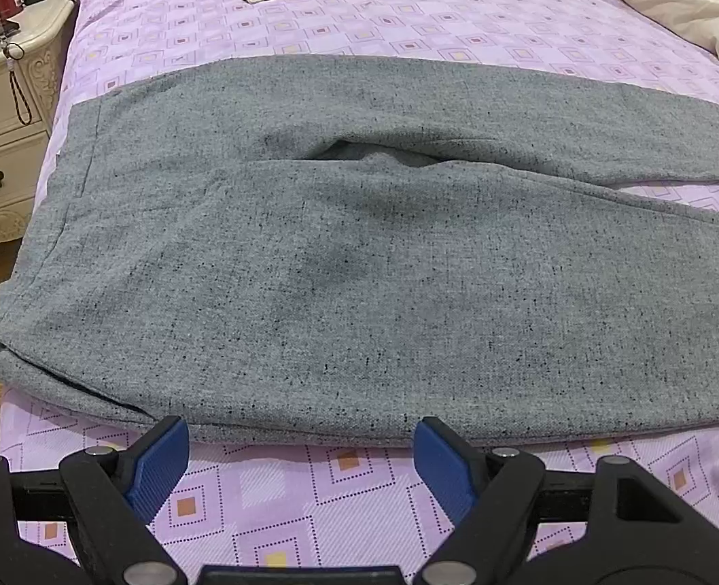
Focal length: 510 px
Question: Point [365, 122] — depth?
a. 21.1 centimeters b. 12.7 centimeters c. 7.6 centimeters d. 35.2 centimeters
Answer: d

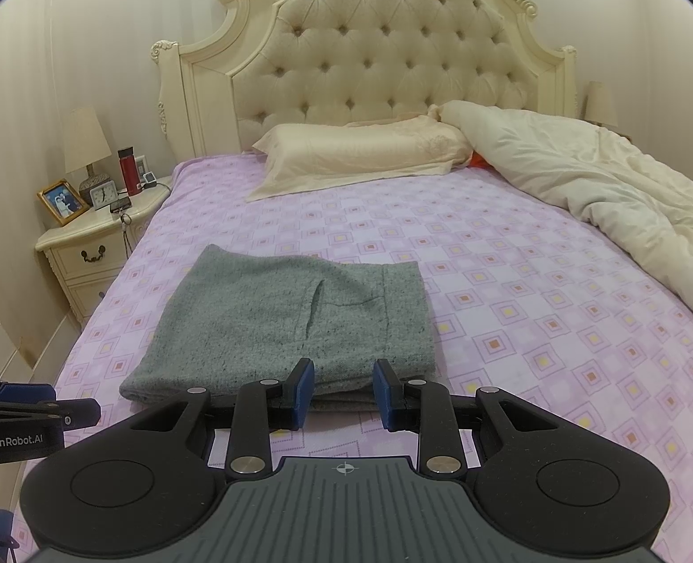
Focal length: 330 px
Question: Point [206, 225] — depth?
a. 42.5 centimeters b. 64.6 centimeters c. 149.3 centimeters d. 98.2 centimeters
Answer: b

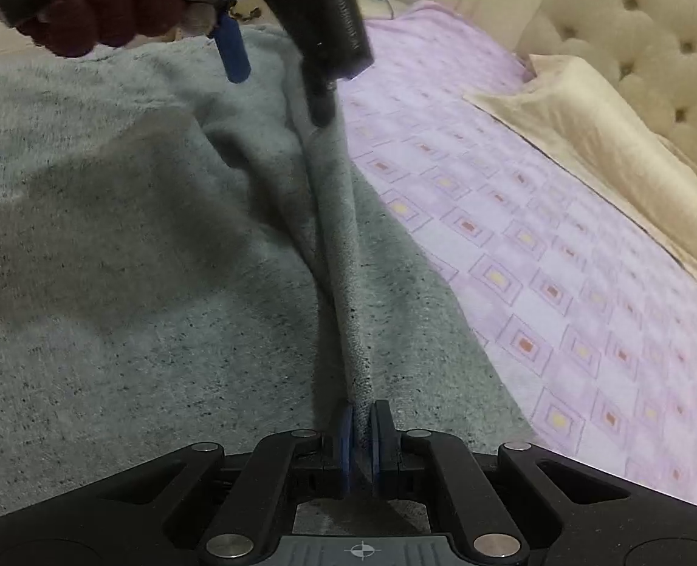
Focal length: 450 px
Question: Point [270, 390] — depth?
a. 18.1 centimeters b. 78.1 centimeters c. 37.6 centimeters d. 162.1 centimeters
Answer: a

